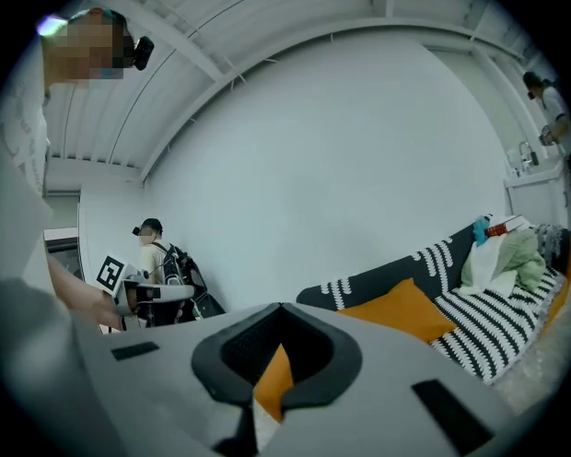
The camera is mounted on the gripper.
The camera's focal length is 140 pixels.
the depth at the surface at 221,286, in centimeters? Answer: About 108.6 cm.
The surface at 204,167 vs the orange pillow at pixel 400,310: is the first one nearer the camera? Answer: No
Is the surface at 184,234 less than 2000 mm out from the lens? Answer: Yes
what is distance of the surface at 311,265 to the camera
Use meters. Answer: I'd estimate 0.853 m.
